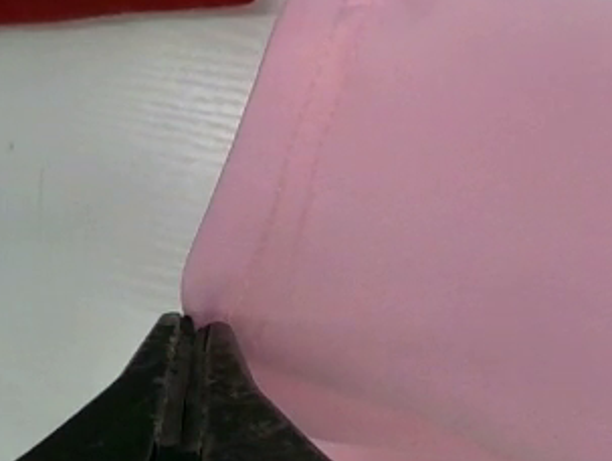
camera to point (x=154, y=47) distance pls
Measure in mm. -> 215
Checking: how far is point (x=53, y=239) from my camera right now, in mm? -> 225
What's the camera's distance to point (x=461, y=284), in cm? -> 20.1
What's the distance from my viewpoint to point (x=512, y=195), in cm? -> 19.7
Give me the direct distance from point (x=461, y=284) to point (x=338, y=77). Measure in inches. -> 2.4
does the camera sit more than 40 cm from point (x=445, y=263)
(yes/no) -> no
